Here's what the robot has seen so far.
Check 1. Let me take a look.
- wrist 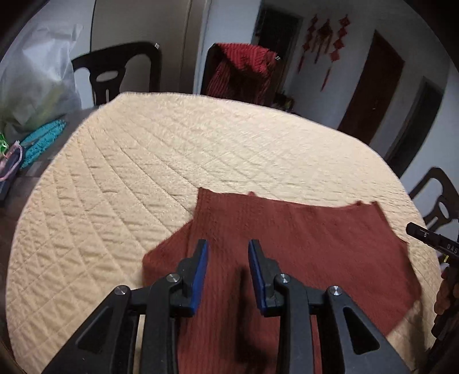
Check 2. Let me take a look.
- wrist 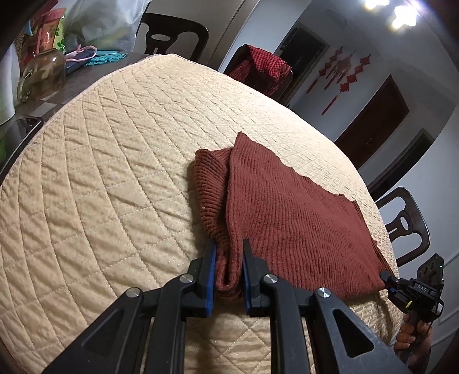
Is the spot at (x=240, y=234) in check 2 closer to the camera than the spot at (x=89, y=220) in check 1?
Yes
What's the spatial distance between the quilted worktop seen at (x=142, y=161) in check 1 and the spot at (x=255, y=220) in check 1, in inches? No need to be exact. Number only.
7
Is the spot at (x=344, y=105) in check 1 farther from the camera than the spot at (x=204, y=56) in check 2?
Yes
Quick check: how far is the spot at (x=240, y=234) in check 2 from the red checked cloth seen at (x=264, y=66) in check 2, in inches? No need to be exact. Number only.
41
